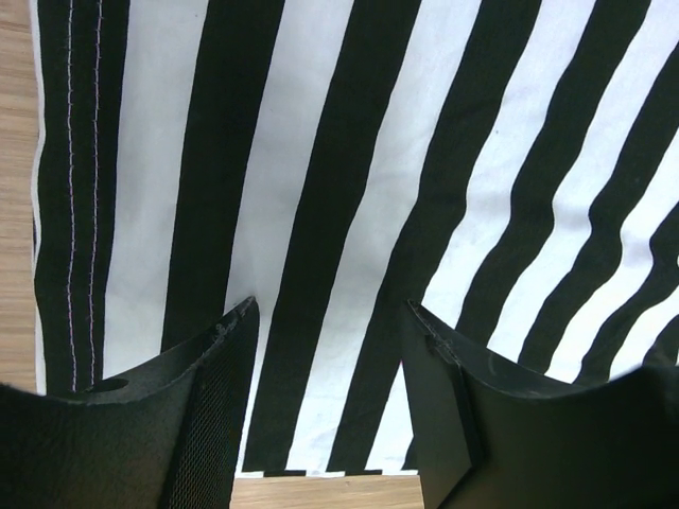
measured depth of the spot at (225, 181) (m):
0.131
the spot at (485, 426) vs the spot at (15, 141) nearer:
spot at (485, 426)
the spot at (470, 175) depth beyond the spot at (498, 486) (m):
0.081
